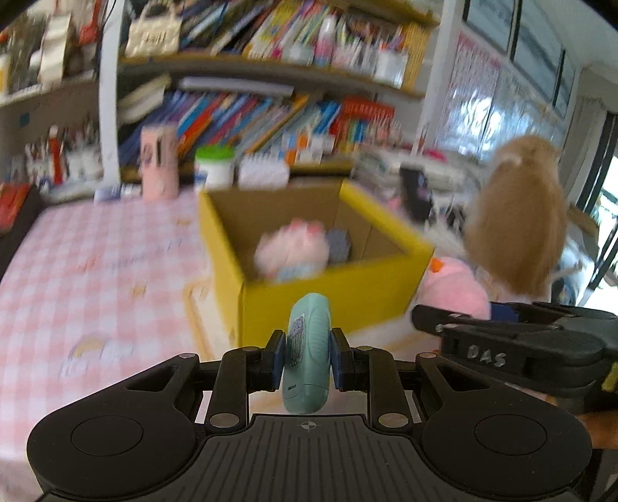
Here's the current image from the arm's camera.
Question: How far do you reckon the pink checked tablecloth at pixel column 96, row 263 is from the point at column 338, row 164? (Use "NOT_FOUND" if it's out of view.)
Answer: 71.9 cm

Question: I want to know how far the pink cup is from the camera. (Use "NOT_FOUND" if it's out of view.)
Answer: 51.0 cm

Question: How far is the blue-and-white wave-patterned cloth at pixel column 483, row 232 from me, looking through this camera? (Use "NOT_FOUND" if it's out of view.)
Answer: NOT_FOUND

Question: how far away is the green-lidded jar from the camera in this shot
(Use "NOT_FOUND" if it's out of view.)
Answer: 57.2 cm

